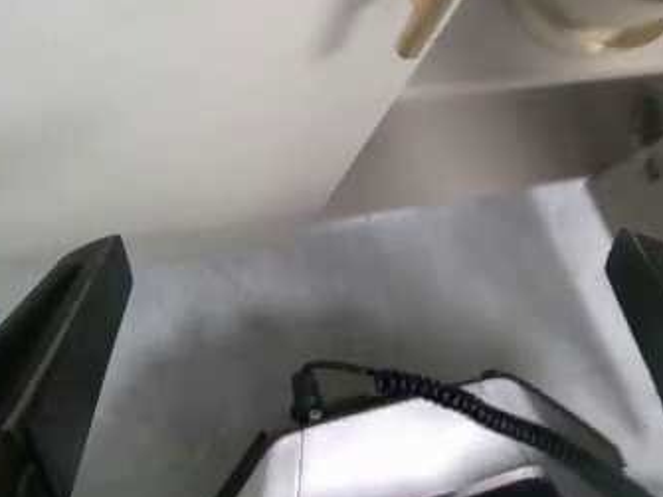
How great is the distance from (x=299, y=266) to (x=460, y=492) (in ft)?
1.189

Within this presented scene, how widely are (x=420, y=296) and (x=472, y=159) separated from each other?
211mm

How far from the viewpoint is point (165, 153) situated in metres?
0.388

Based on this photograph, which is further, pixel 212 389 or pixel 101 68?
pixel 212 389

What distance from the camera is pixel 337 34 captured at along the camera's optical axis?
0.964 ft

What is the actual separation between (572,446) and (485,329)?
283 millimetres

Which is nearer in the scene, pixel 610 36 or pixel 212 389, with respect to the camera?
pixel 610 36

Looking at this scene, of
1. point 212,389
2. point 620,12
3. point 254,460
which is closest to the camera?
point 620,12

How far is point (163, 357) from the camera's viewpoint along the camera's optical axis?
74.7 cm

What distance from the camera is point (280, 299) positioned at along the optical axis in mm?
802

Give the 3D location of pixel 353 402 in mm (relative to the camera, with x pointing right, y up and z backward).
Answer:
(19, -141, -577)

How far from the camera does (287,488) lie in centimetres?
53.0

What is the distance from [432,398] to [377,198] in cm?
22.8

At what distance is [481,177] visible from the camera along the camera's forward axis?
734 millimetres

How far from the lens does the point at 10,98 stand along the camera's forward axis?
0.288 metres

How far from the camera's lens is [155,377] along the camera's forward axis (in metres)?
0.738

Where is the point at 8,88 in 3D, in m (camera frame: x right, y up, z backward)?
(-0.140, 0.069, -0.280)

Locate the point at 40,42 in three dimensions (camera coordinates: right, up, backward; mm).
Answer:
(-113, 79, -251)

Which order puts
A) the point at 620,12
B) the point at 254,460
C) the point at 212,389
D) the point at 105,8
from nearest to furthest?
the point at 105,8 → the point at 620,12 → the point at 254,460 → the point at 212,389

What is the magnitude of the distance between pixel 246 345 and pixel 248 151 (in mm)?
409

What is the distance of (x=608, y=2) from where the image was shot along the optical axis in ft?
1.258

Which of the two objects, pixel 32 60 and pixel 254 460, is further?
pixel 254 460

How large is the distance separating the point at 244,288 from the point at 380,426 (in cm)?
30.0
